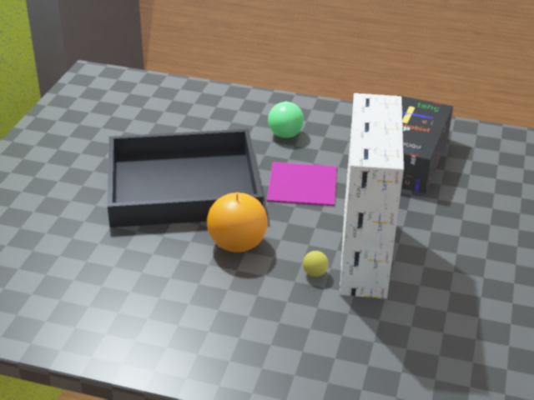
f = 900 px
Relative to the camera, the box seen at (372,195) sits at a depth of 1.05 m.
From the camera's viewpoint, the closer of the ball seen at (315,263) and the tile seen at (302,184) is the ball.
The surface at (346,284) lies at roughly 1.13 m from the camera.
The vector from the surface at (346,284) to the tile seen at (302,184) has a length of 0.24 m.
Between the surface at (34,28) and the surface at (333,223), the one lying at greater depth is the surface at (34,28).
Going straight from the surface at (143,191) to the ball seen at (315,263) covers 0.31 m.
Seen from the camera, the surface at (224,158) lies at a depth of 1.39 m.
